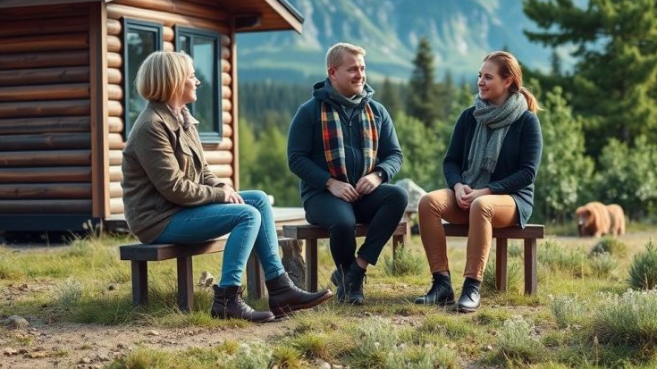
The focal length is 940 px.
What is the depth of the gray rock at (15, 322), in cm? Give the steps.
Edges: (2, 321), (29, 323)
Real size ≈ 17.0 cm
Size in the image = √((29 − 2)² + (323 − 321)²) = 27 px
Distance from the camera = focal length × real size ÷ size in the image = 940 × 17.0 ÷ 27 = 591.9 cm
